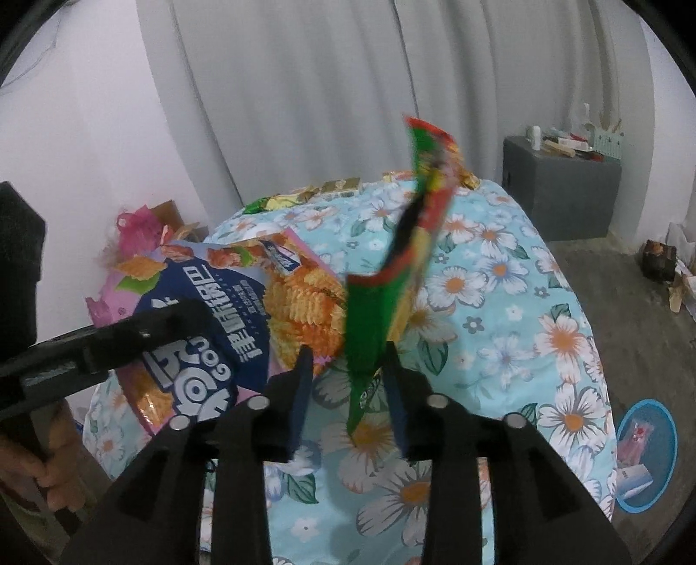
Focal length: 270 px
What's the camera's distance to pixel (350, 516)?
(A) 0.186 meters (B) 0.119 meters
(B)
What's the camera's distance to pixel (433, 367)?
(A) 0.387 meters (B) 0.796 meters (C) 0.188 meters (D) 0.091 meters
(C)
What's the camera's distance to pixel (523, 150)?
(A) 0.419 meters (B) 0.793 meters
(B)
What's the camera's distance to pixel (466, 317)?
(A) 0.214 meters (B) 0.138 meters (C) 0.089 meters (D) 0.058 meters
(A)
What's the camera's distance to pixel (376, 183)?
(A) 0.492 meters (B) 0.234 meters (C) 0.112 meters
(A)
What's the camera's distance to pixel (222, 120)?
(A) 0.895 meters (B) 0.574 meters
(A)
